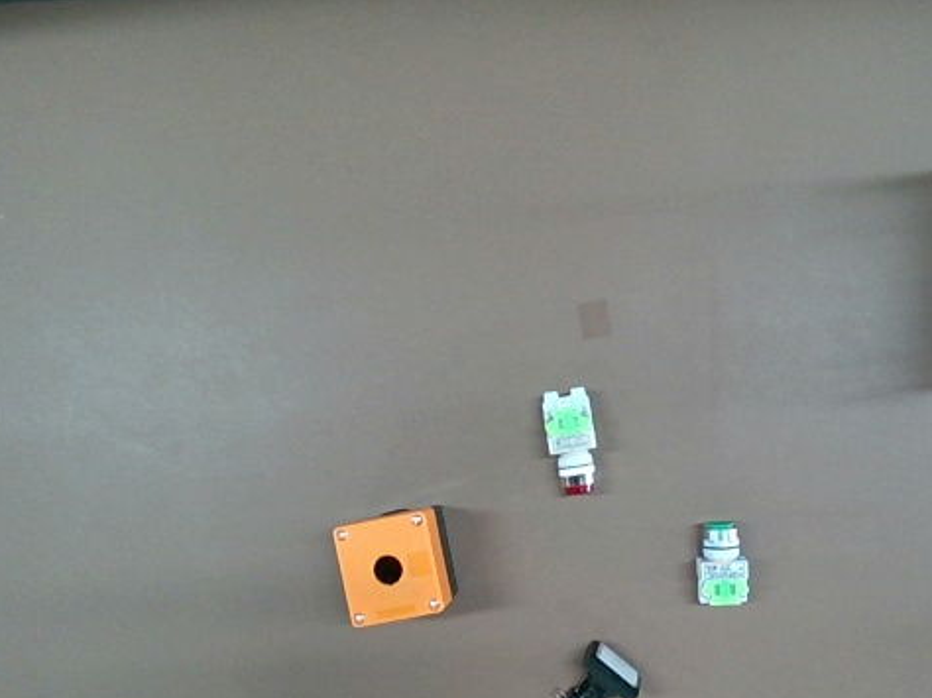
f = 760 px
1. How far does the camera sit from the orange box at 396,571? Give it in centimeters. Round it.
57 centimeters or so.
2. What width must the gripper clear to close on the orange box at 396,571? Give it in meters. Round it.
roughly 0.08 meters
